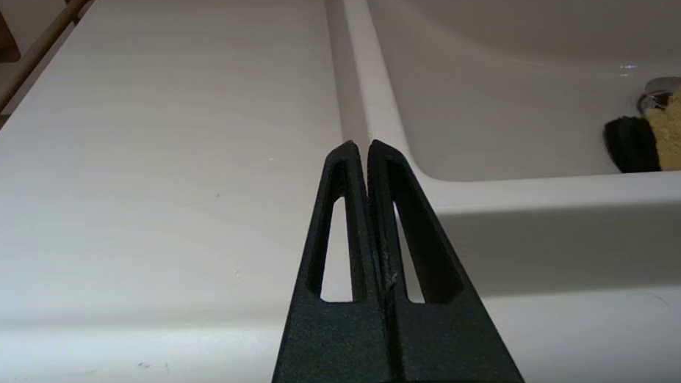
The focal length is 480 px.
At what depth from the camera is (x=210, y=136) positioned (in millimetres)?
292

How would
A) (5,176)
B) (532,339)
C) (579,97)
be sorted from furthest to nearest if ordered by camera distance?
(579,97) → (5,176) → (532,339)

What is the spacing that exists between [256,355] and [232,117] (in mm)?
169

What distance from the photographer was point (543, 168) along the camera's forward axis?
1.135ft

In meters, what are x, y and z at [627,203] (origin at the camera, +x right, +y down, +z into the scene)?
(0.096, 0.004, 0.163)

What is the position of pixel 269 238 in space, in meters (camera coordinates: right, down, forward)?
(-0.035, 0.023, 0.235)

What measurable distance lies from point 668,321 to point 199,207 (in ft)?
0.707

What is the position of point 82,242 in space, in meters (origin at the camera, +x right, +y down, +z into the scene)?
(-0.128, 0.025, 0.230)

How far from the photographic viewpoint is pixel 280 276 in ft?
0.716

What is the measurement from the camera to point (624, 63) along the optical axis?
469 mm

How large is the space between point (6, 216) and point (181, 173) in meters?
0.091

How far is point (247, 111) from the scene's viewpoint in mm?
312

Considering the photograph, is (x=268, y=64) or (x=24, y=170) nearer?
(x=24, y=170)

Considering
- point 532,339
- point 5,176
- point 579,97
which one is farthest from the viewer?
point 579,97

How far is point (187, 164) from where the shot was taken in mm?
273

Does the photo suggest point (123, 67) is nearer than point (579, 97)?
Yes

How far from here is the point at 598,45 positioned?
0.464m

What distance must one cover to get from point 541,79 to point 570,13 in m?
0.070

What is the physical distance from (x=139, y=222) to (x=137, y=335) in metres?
0.068

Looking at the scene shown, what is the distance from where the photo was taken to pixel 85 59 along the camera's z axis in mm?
355

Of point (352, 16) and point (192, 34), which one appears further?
point (192, 34)

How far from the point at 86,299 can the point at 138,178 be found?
8.0 centimetres

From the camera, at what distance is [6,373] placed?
0.180m
